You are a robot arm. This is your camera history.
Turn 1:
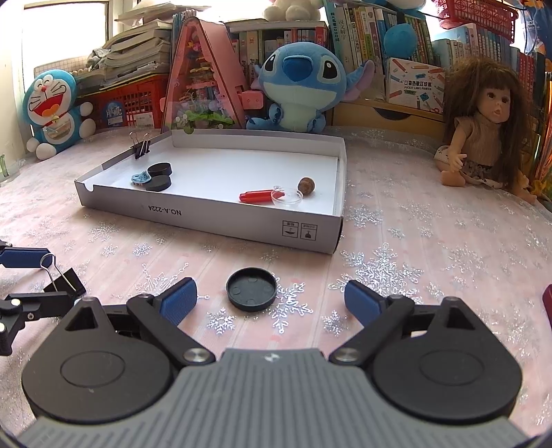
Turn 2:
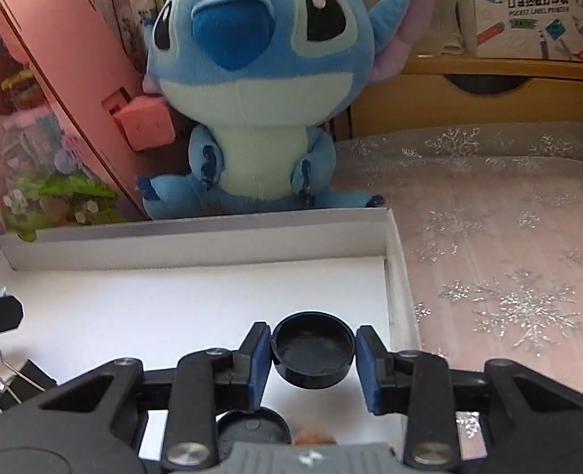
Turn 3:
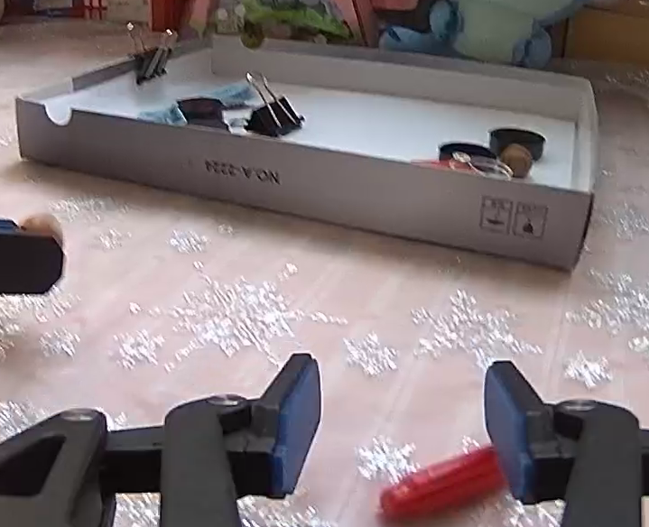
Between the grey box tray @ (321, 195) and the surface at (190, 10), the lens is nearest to the grey box tray @ (321, 195).
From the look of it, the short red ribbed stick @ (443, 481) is 16.0 cm from the camera.
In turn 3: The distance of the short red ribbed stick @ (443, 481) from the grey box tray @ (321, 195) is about 15.9 cm.
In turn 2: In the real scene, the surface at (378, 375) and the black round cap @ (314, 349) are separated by 6.0 cm, point to point.
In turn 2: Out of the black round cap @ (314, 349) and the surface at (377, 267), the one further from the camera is the surface at (377, 267).
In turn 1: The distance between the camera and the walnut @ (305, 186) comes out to 27.7 cm.
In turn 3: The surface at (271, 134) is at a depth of 38.6 cm.
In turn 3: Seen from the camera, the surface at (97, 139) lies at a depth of 32.4 cm.
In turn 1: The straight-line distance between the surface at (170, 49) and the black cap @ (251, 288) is 58.8 cm.
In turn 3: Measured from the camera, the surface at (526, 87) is 45.4 cm away.
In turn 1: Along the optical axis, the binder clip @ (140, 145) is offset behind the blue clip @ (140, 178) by 5.6 cm.
